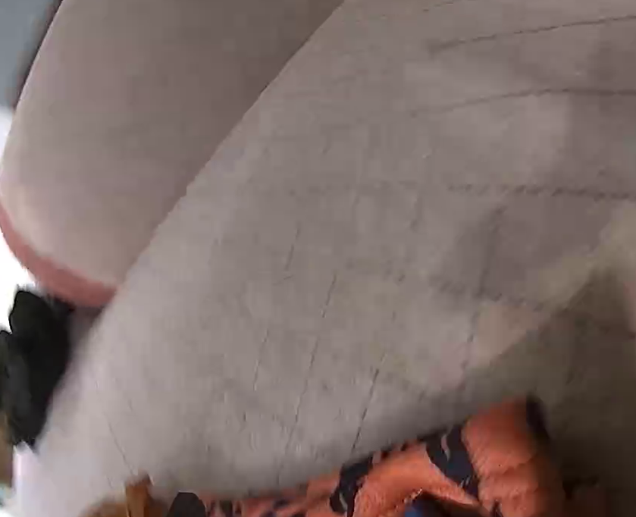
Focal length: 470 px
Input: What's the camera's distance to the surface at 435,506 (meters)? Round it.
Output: 0.09 m.
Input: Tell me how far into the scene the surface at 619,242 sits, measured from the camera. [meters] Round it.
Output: Approximately 0.09 m.
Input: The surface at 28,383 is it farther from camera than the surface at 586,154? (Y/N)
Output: Y.
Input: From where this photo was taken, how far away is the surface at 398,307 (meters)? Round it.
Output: About 0.14 m.
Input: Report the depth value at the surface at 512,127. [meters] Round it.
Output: Around 0.13 m.
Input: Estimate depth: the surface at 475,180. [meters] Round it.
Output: The surface at 475,180 sits about 0.14 m away.
